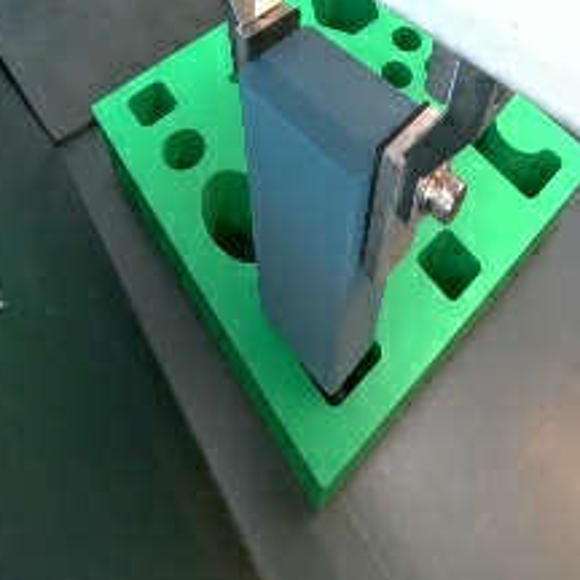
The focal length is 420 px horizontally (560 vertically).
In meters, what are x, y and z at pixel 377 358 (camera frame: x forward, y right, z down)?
(0.217, 0.045, 0.026)

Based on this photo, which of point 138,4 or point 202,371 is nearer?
point 202,371

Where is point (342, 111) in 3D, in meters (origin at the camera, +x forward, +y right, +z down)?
(0.123, 0.015, -0.039)

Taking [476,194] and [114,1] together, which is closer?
[476,194]

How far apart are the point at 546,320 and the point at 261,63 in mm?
232

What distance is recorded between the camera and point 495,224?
0.24 m

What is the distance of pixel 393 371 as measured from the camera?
0.667ft

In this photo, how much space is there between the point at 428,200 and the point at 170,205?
17.0 cm

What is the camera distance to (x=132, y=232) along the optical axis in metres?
0.29

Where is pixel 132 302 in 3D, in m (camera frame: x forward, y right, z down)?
(0.273, -0.102, 0.006)

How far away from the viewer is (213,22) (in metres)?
0.36

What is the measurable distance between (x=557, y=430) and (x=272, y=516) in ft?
0.55

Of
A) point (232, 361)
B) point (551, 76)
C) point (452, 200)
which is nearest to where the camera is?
point (551, 76)

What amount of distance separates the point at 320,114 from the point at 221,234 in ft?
0.56

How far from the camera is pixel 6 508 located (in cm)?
10.3

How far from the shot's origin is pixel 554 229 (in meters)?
0.30

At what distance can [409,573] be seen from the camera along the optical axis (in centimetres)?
21.4

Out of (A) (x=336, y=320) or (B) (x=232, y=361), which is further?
(B) (x=232, y=361)

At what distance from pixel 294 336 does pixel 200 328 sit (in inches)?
3.73

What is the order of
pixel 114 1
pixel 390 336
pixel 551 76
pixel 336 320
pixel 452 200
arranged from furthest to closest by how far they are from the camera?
1. pixel 114 1
2. pixel 390 336
3. pixel 336 320
4. pixel 452 200
5. pixel 551 76

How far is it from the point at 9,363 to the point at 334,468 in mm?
128

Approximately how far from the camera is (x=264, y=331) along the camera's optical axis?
21.2cm

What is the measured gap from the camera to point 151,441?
0.19m
